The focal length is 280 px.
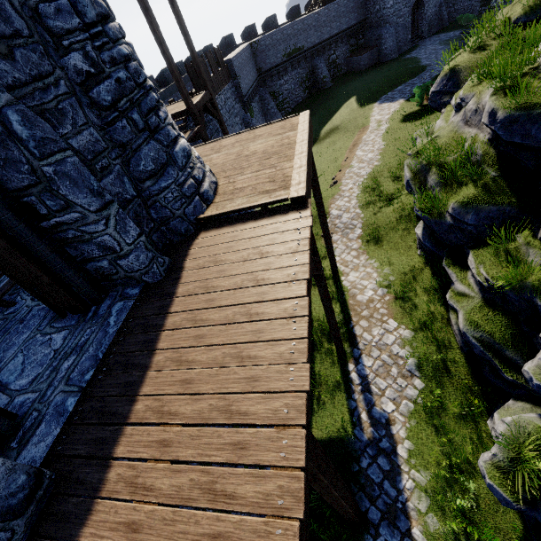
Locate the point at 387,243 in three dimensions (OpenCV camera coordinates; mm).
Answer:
(4922, -1133, 11953)

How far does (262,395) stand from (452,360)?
7.06 m

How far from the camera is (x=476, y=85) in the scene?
8839 mm

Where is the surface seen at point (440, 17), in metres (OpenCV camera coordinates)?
(21.33, -31.76, 35.91)

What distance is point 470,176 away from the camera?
7.88 meters

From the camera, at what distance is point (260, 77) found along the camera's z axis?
1137 inches

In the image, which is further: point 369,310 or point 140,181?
point 369,310

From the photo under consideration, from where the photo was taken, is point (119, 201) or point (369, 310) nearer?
point (119, 201)

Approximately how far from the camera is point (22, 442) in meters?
3.39

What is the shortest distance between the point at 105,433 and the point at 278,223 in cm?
389

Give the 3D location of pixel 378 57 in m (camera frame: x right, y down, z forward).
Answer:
(12.91, -25.51, 34.22)

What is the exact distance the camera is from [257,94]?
95.0 feet

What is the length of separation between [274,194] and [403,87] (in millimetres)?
26129

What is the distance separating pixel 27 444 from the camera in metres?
3.34

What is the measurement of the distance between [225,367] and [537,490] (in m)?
5.36

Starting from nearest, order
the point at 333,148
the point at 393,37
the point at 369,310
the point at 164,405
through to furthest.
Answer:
1. the point at 164,405
2. the point at 369,310
3. the point at 333,148
4. the point at 393,37

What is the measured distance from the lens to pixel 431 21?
116ft

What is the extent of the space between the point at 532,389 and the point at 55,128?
9.58 meters

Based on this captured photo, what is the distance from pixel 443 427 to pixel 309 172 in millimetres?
7076

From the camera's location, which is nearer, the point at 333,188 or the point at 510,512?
the point at 510,512

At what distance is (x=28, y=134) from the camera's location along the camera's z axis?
3398 mm

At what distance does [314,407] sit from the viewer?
8.38 m

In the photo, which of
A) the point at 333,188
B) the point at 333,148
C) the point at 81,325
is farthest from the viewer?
the point at 333,148
